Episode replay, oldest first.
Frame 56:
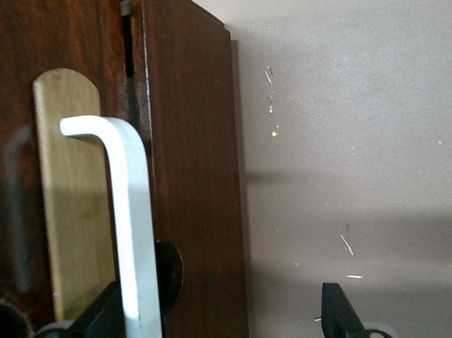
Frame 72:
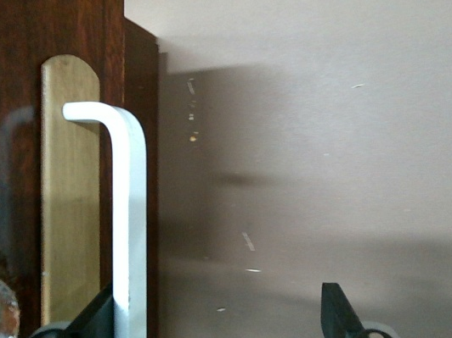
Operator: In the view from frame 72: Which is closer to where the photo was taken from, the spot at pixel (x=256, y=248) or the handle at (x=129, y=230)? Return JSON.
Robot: {"result": "handle at (x=129, y=230)"}
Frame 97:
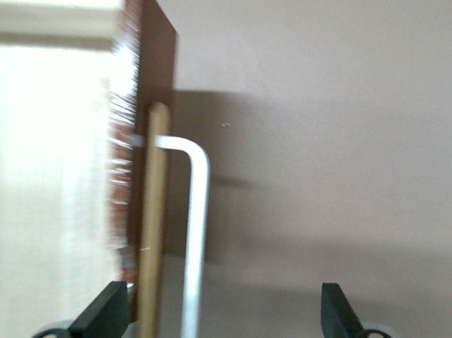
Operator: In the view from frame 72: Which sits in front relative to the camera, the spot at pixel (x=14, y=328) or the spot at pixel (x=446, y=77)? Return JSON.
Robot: {"result": "spot at pixel (x=14, y=328)"}
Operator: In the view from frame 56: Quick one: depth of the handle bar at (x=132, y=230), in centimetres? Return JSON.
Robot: {"result_cm": 12.6}
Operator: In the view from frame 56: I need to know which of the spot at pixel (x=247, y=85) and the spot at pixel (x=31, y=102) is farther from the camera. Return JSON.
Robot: {"result": "spot at pixel (x=247, y=85)"}
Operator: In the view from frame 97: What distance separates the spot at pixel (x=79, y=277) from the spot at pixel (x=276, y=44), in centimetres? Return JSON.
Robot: {"result_cm": 27.0}
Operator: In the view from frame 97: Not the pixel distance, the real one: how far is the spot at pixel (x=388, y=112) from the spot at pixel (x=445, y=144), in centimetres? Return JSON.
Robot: {"result_cm": 6.2}
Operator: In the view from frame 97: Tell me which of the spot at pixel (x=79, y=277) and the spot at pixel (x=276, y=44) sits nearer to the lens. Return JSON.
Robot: {"result": "spot at pixel (x=79, y=277)"}
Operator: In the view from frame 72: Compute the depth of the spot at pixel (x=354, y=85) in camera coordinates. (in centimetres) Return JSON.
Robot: {"result_cm": 23.7}
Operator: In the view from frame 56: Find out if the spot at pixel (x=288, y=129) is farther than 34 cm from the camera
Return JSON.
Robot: {"result": false}
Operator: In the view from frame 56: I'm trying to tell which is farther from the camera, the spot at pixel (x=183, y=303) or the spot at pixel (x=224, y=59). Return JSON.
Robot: {"result": "spot at pixel (x=224, y=59)"}
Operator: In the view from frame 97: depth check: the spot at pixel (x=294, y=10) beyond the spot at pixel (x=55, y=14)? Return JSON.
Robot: {"result": true}
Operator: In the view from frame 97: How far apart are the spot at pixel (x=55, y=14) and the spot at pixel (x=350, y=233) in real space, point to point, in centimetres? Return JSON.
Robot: {"result_cm": 29.6}
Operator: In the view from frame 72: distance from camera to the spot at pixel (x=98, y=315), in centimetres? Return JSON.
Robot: {"result_cm": 12.6}
